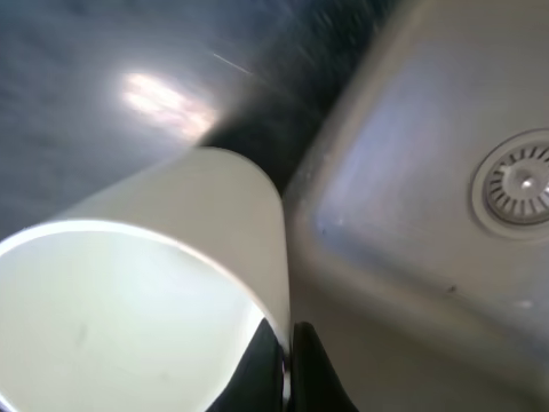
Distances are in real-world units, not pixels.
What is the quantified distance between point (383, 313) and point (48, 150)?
0.185 m

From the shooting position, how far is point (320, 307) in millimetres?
194

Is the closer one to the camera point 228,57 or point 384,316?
point 228,57

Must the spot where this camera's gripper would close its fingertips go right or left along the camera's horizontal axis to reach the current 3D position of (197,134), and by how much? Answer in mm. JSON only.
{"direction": "left", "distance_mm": 37}

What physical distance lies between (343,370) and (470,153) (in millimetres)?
129

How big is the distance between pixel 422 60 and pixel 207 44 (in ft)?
0.278

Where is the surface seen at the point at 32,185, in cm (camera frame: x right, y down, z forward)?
(-12.2, -1.0, 19.1)

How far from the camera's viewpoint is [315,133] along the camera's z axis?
16.0 centimetres

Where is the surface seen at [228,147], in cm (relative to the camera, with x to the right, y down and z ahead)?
(-2.1, -2.6, 16.8)

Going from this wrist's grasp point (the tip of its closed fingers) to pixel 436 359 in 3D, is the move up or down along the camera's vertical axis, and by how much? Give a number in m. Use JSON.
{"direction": "down", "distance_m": 0.051}

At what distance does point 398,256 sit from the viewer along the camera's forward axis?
0.178 m

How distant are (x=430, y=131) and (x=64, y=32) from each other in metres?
0.157

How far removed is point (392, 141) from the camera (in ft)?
0.515

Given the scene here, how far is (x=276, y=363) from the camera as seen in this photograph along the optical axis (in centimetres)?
7.6

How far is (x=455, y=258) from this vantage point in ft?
0.571

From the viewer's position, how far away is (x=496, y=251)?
170mm

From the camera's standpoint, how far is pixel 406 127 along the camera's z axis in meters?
0.154

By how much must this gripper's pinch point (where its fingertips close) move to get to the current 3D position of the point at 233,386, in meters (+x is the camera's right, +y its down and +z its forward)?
(-0.010, 0.001, -0.033)

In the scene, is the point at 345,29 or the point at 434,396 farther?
the point at 434,396

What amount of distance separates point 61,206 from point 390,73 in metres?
0.170

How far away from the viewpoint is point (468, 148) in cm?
15.4

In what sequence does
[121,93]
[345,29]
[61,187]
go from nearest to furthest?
[345,29] < [121,93] < [61,187]

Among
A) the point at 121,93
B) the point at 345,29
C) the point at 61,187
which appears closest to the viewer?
the point at 345,29

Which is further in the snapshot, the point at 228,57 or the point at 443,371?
the point at 443,371

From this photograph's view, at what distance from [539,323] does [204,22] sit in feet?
0.687

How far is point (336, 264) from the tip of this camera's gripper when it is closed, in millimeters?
89

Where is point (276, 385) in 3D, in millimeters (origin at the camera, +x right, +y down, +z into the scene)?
(0, 34, 70)
